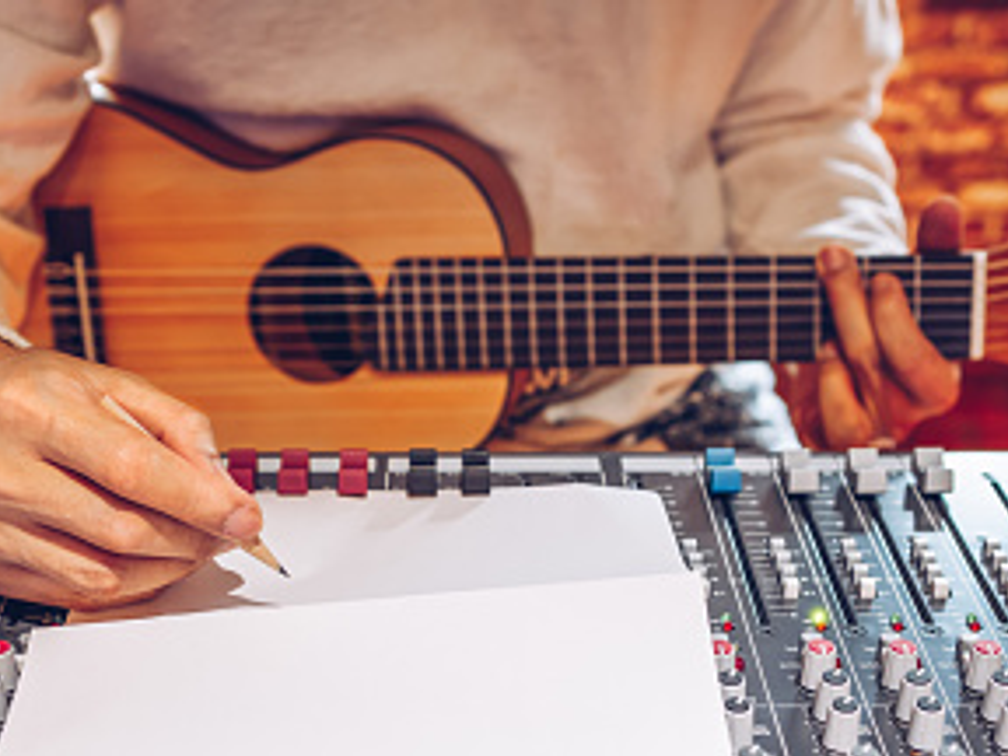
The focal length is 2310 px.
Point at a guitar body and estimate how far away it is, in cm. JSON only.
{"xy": [243, 232], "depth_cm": 122.7}
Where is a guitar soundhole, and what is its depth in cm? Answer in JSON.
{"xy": [313, 313], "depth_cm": 123.8}
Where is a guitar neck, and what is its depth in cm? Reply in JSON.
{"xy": [645, 309], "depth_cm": 119.9}
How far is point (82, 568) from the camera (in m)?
0.858
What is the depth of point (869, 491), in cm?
92.7
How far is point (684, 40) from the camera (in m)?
1.235
